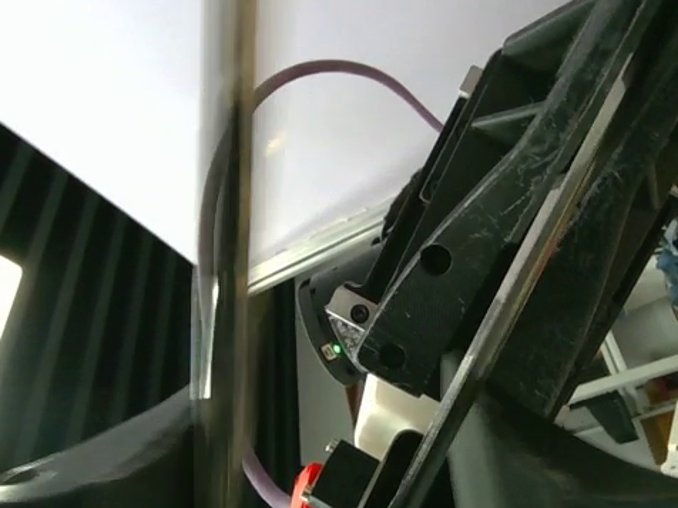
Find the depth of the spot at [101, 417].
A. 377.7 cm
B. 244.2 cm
B.
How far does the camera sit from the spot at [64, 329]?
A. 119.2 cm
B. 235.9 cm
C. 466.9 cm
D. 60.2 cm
B.
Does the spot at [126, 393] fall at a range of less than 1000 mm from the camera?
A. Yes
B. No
B.
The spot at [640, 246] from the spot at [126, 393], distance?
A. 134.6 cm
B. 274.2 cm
B.
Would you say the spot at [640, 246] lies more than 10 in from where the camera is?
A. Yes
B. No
B.
